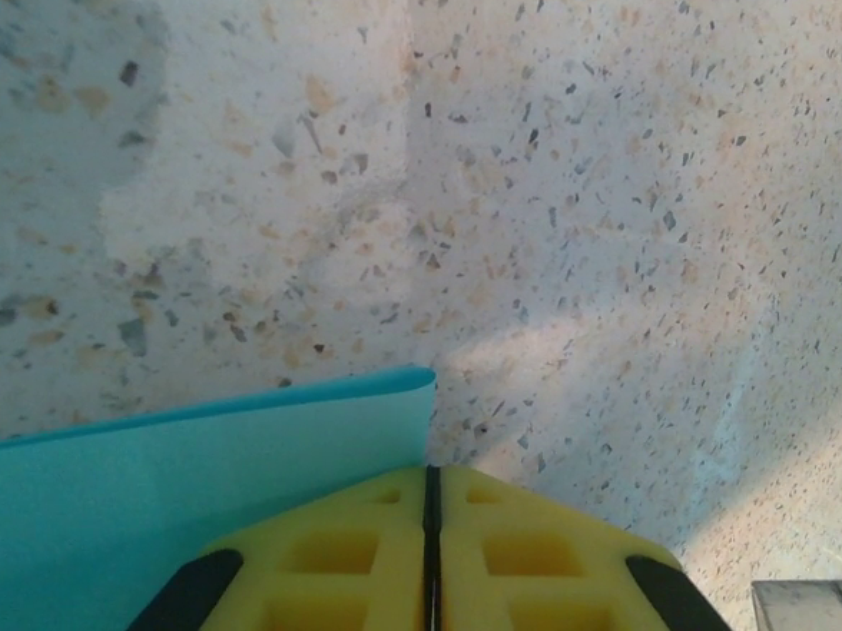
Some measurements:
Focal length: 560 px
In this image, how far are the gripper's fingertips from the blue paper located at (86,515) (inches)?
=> 2
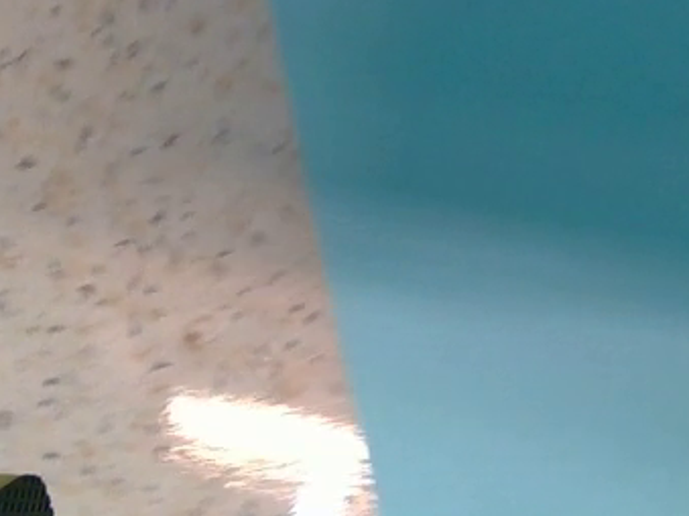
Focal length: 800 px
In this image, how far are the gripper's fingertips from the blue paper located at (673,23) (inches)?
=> 3
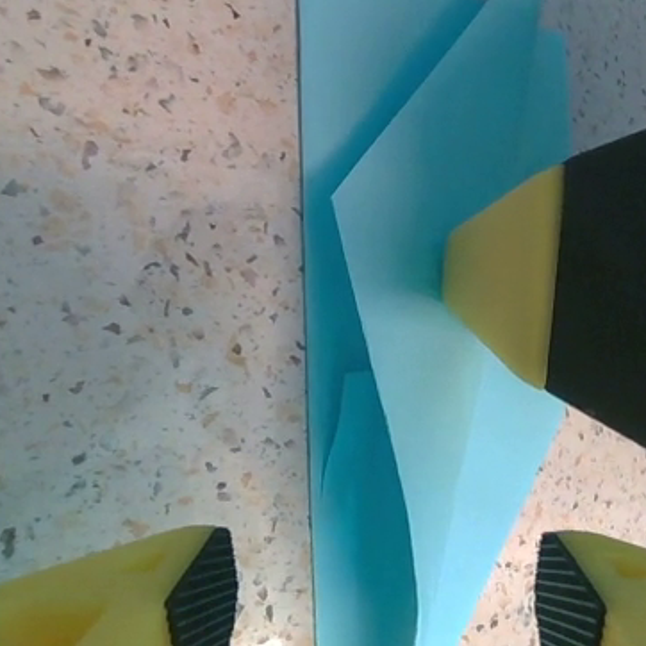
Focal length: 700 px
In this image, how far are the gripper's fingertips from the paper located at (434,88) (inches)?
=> 4
